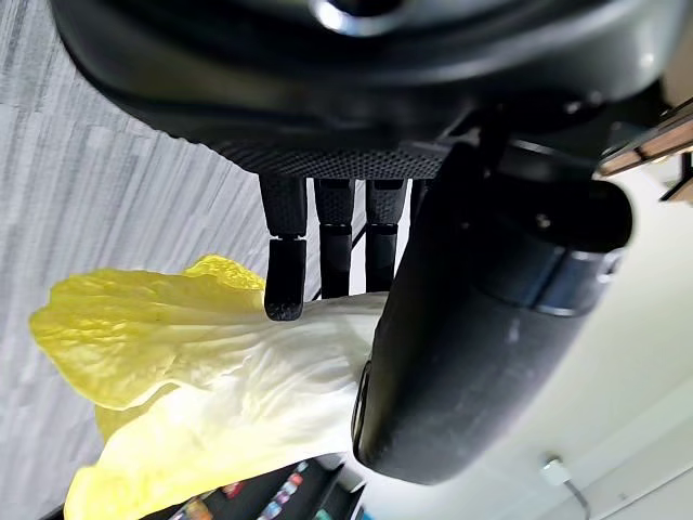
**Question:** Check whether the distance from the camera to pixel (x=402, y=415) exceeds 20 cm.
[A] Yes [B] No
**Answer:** B

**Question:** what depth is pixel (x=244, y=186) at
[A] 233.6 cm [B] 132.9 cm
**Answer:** B

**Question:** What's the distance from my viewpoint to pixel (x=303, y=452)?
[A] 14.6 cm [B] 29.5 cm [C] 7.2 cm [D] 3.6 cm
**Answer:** A

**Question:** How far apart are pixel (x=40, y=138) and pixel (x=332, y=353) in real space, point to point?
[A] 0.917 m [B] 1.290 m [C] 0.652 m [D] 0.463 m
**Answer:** A

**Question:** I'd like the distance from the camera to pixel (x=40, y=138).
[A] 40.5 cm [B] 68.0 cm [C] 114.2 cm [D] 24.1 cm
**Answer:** B

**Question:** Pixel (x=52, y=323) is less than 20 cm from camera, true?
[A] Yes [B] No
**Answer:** A

